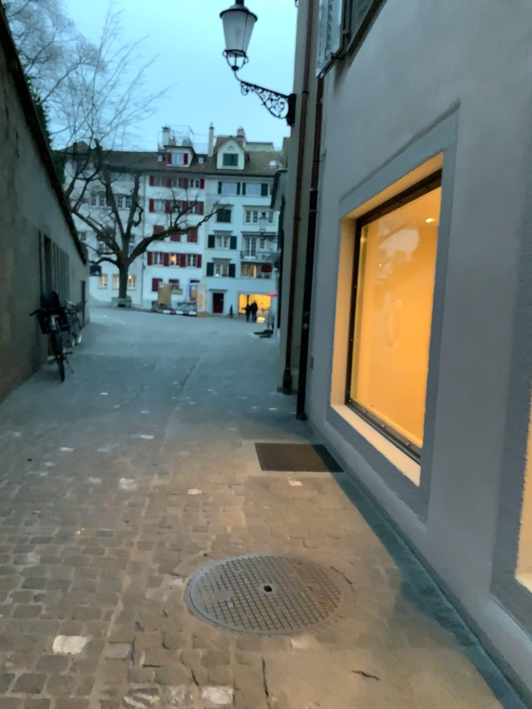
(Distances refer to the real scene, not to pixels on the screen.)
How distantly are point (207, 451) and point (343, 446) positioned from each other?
3.71 ft

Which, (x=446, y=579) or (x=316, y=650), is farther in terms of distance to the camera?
(x=446, y=579)

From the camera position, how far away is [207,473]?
14.2ft

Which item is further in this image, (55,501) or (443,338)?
(55,501)

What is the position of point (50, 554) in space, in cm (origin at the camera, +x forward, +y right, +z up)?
(286, -103, -99)

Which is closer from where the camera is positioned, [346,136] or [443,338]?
[443,338]

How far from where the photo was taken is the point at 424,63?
124 inches

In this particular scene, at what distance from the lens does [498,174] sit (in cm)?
225

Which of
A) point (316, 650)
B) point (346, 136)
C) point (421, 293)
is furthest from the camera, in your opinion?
point (346, 136)

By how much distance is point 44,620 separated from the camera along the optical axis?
2295mm

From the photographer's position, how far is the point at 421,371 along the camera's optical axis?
3.79m

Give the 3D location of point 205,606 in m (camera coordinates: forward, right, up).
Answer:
(2.47, -0.25, -1.08)

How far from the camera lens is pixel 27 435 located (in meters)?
4.80

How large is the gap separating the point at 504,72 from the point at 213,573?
2430 mm

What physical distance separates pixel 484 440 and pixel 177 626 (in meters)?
1.39

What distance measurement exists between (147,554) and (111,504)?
0.72 m

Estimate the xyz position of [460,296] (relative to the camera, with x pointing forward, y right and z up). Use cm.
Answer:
(255, 84, 22)

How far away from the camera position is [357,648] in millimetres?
2221

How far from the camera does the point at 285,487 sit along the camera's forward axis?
4082mm

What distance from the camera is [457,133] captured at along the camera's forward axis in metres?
2.64

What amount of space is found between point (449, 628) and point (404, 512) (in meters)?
0.85

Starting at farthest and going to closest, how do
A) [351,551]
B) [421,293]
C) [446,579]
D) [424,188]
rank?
[421,293]
[424,188]
[351,551]
[446,579]

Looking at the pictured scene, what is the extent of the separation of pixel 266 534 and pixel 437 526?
967 mm
